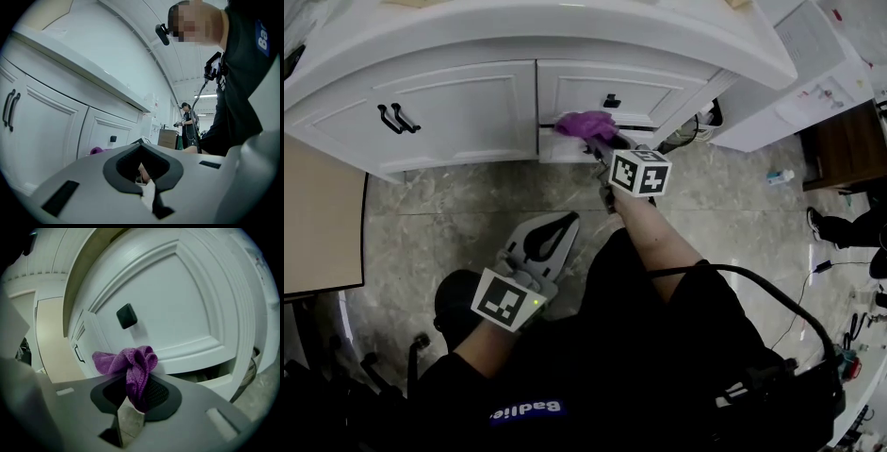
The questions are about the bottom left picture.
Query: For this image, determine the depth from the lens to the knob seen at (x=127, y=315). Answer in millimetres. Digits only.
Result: 91
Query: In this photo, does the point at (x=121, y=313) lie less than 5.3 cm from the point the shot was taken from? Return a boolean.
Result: False
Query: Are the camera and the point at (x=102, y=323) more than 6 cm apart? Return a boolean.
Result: True
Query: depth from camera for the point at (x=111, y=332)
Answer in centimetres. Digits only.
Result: 13.1
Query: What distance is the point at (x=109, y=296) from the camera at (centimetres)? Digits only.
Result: 10.5
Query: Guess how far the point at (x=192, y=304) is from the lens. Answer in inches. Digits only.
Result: 2.5
